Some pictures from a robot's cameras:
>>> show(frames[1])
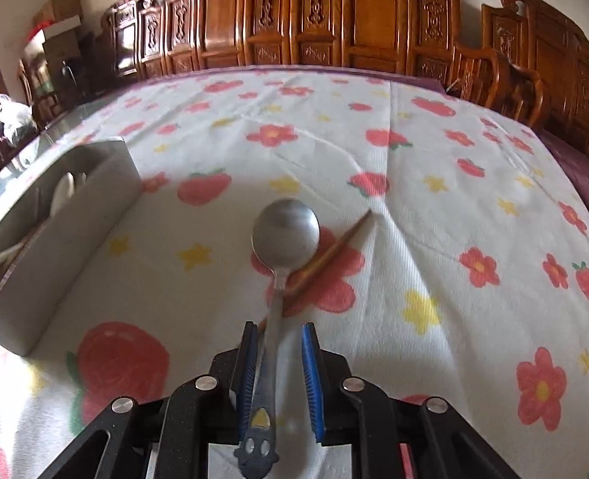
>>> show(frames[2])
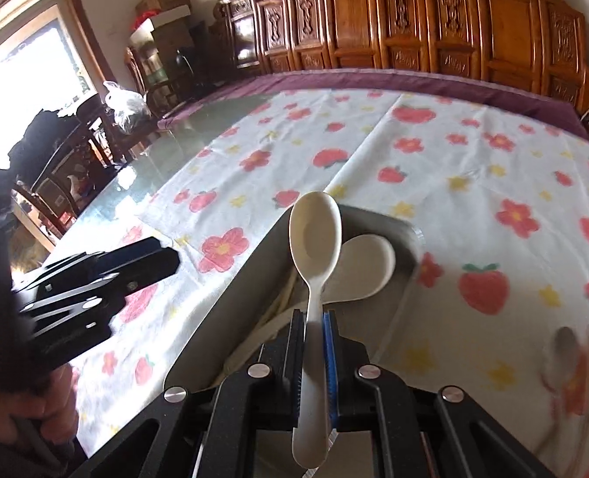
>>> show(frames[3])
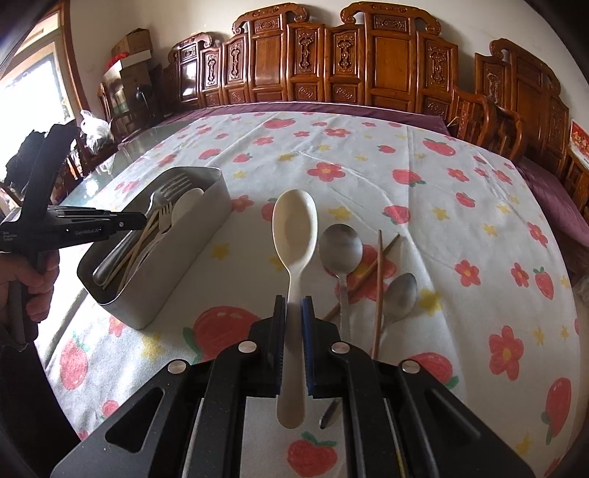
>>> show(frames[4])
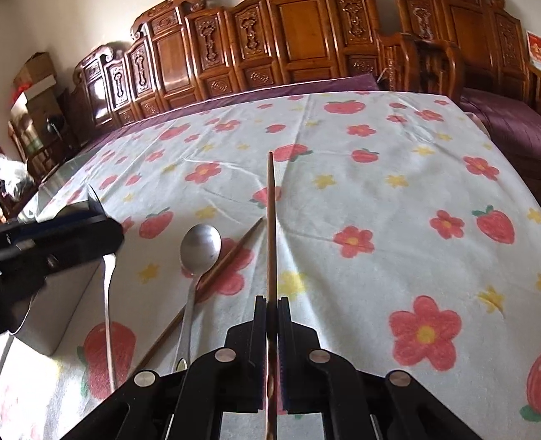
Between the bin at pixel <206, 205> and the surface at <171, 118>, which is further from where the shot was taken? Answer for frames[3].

the surface at <171, 118>

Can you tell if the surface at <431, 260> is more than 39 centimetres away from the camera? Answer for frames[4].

no

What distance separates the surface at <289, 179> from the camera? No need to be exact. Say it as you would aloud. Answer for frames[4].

thirty centimetres

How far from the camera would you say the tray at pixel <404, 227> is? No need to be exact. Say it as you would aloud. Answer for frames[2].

nineteen centimetres

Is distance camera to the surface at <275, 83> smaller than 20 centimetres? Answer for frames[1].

no

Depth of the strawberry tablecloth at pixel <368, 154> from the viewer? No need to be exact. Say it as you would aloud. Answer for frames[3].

thirty-five centimetres

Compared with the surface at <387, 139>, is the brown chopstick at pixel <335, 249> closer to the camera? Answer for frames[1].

yes

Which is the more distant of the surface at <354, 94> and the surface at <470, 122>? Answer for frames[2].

the surface at <354, 94>

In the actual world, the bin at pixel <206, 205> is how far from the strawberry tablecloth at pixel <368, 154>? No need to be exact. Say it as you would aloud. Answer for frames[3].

twenty-eight centimetres

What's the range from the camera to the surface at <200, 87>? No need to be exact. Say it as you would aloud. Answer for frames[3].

one hundred twenty-five centimetres

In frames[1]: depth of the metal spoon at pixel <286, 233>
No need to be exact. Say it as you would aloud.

seventeen centimetres

